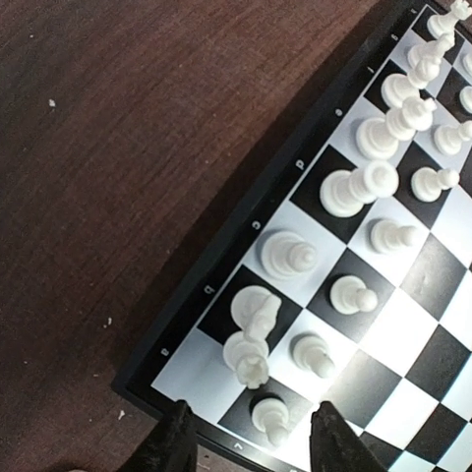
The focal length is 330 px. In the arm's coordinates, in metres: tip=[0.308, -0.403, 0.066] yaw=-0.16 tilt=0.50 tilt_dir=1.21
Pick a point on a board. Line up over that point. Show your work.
Board: at (442, 385)
Where the gripper would land: (243, 379)
Offset right in the picture ~ 0.103 m
Offset up in the picture ~ -0.017 m
Picture right, in the arm's axes = (cos(yaw), sin(yaw)) = (cos(-0.16), sin(-0.16)) = (0.987, -0.159)
Picture up, in the arm's axes = (-sin(yaw), cos(yaw)) = (0.159, 0.987)
Move = offset right * picture right + offset up * picture up = 0.103 * (0.987, -0.159) + (-0.017) * (0.159, 0.987) = (0.099, -0.033) m
Goal = tip + move = (0.308, -0.403) + (0.099, -0.033) = (0.407, -0.436) m
Length of the move = sqrt(0.099**2 + (-0.033)**2) = 0.104 m
Lined up to begin with (within 0.02 m)? 0.104 >= 0.02, so no
